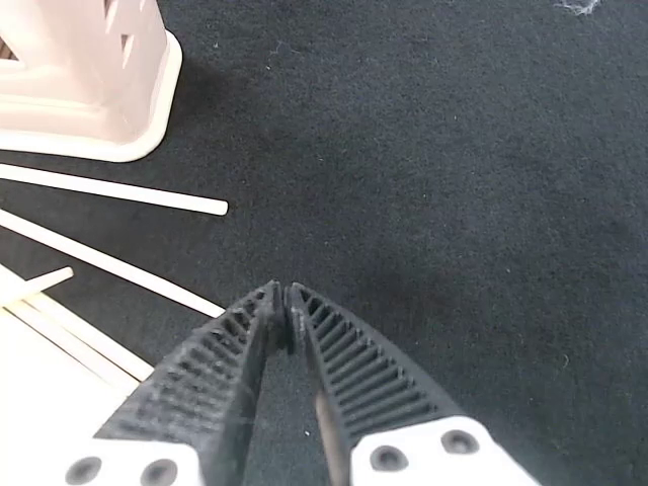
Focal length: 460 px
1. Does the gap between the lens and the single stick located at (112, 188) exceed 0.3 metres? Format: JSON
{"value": false}
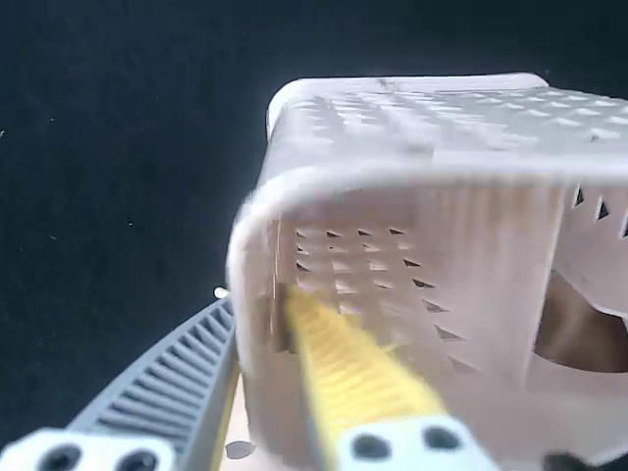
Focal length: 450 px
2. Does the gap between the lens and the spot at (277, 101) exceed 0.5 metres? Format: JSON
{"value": false}
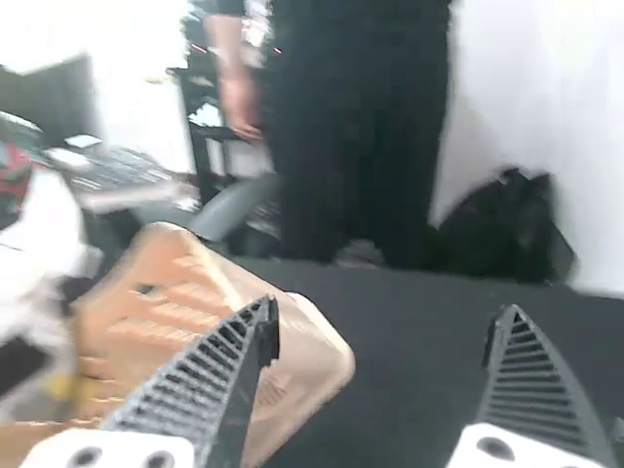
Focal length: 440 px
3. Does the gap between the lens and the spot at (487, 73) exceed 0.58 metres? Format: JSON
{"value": true}
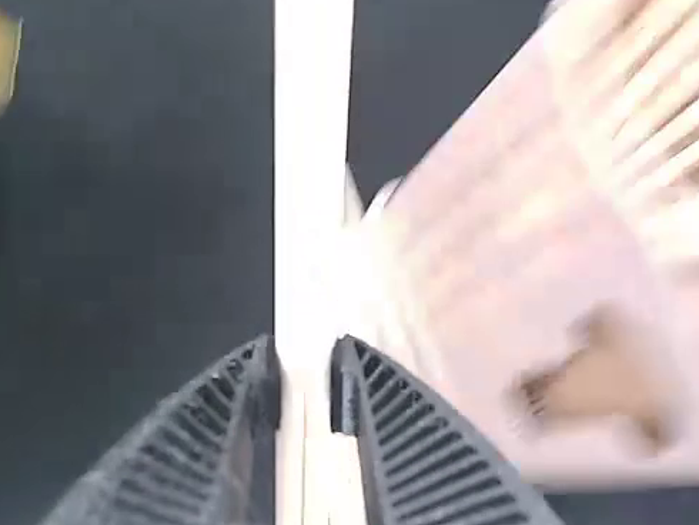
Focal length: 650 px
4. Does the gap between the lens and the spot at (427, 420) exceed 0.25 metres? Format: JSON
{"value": false}
